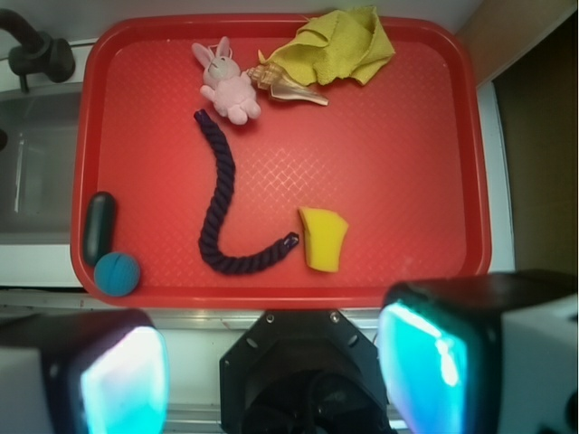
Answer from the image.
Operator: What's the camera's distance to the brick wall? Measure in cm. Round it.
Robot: Not in this picture
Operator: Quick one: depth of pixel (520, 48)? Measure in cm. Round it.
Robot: 24 centimetres
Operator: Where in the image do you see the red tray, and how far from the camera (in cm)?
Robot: (389, 154), 30 centimetres
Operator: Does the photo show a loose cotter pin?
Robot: No
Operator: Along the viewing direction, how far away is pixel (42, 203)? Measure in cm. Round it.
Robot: 29 centimetres
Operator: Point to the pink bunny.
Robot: (228, 86)
